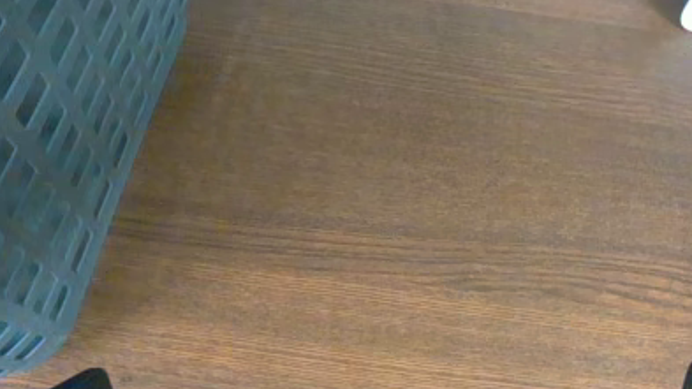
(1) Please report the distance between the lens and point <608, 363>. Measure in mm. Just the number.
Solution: 384
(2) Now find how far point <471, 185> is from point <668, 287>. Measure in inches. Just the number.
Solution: 6.6
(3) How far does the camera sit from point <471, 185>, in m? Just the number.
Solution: 0.446
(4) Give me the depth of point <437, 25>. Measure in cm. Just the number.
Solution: 51.7
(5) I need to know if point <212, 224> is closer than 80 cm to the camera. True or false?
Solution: True
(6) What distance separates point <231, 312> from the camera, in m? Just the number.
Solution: 0.405
